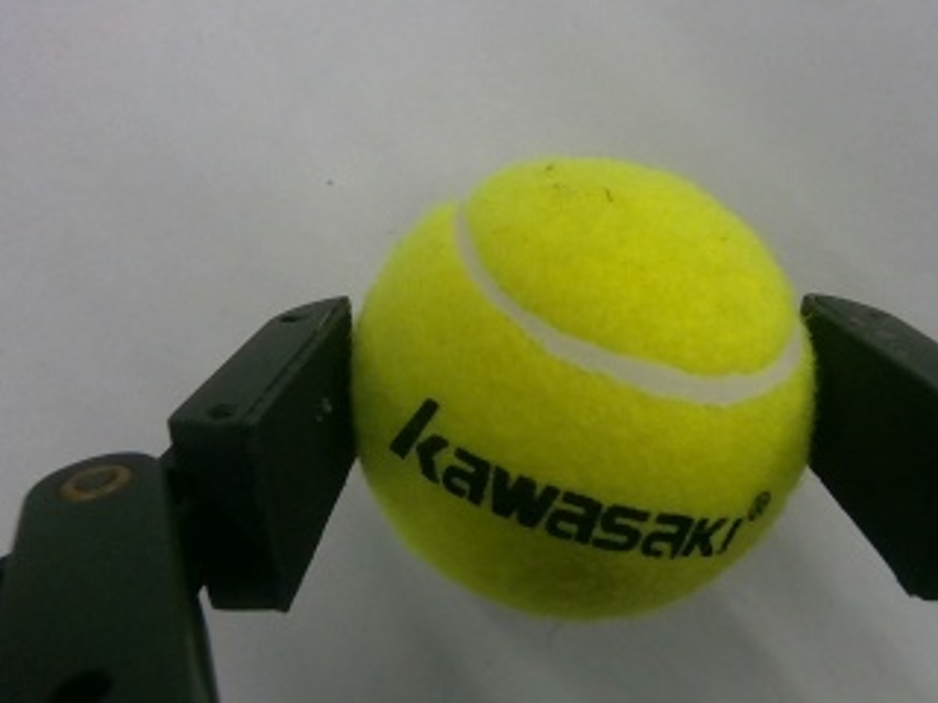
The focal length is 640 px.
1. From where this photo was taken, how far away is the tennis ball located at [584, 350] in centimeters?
6.8
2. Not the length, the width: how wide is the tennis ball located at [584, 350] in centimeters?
5.8
